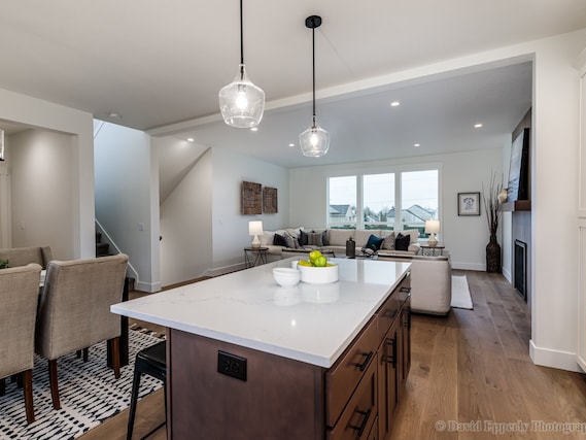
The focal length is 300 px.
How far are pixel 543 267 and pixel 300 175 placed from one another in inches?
262

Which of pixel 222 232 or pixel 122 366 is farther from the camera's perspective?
pixel 222 232

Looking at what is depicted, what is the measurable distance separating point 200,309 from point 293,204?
25.1 ft

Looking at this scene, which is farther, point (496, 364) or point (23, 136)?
point (23, 136)

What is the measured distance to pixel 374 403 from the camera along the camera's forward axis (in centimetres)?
135

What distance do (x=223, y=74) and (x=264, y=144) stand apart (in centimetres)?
296

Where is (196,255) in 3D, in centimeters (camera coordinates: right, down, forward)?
(-201, 72, 618)

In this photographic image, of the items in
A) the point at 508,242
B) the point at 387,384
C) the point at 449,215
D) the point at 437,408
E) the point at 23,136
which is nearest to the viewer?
the point at 387,384

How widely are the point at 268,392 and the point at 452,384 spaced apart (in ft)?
6.38

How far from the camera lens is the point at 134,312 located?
3.85 ft

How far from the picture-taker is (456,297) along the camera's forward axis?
463 centimetres

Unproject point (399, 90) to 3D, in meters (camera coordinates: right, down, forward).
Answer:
(1.17, -1.44, 3.43)

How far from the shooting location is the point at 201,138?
5.43m

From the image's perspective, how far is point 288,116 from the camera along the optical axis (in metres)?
4.27

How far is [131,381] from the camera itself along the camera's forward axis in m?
2.25

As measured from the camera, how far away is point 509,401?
2.10 m

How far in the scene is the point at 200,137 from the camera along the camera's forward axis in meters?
5.36

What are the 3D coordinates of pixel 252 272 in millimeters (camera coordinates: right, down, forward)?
(-274, 354, 2035)

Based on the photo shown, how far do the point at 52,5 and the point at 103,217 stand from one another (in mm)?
4207

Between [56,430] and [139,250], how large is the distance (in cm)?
348

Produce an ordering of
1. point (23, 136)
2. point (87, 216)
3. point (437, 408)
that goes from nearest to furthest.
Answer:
point (437, 408) < point (87, 216) < point (23, 136)

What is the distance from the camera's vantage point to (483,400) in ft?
6.90

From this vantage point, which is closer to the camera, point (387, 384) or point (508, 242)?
point (387, 384)
